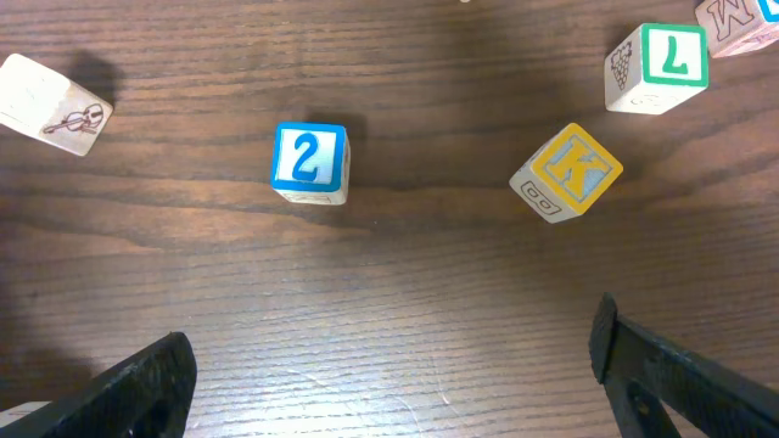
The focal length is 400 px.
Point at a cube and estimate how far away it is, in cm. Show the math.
Pixel: (309, 172)
Edges: (272, 160), (349, 166)
Span in the image = sqrt((349 - 272)^2 + (166 - 160)^2) = 77 px
Physical span: about 3.2 cm
Distance from the camera = focal length * physical span / span in the image = 400 * 3.2 / 77 = 16.6 cm
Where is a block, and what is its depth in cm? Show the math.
Pixel: (566, 175)
Edges: (535, 208), (597, 142)
Span in the image = sqrt((597 - 535)^2 + (208 - 142)^2) = 91 px
Physical span: about 3.9 cm
Distance from the camera = focal length * physical span / span in the image = 400 * 3.9 / 91 = 17.1 cm
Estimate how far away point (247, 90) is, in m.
0.203
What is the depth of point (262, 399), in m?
0.182
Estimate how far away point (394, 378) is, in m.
0.184
